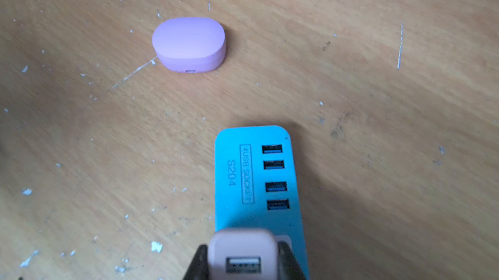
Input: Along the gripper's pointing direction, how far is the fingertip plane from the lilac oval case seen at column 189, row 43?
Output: Approx. 12.9 centimeters.
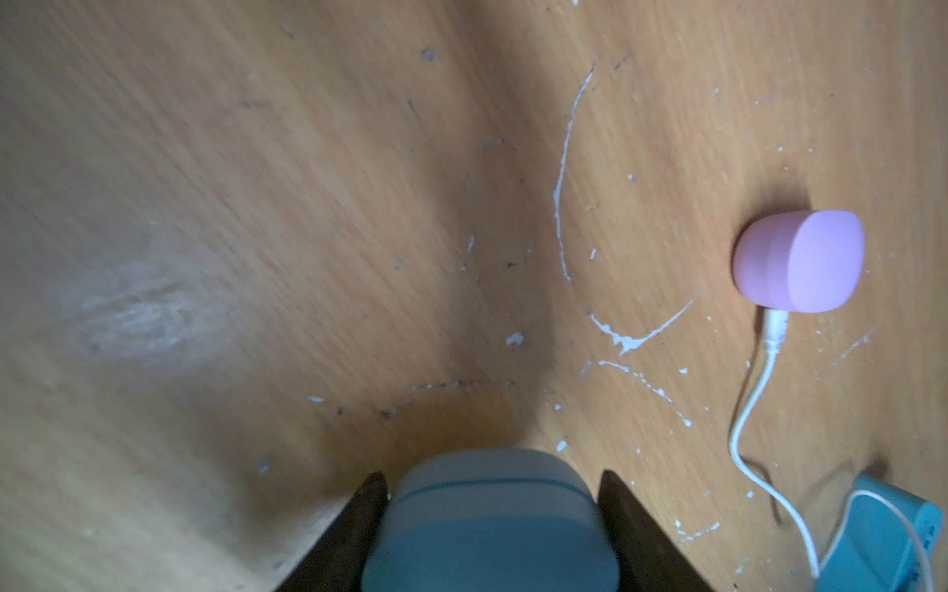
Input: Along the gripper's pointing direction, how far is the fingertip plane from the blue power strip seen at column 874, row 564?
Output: Approx. 5.5 centimeters.
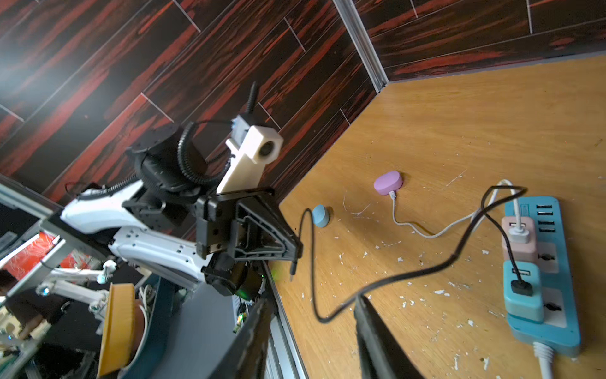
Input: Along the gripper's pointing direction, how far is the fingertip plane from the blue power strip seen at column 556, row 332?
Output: Approx. 5.9 centimeters.
